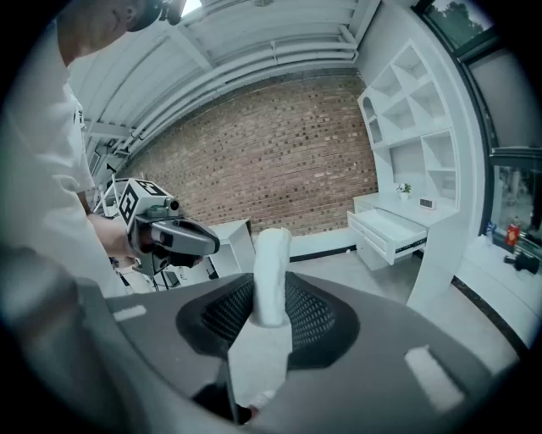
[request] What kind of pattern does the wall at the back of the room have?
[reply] Brickwork
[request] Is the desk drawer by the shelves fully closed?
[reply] No, it's pulled open
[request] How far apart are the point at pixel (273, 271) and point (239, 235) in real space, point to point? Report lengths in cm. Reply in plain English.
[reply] I get 135 cm.
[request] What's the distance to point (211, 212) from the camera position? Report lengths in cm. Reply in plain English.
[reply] Close to 180 cm.
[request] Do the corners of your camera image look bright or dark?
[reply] Dark
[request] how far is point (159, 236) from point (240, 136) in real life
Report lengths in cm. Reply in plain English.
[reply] My estimate is 170 cm.
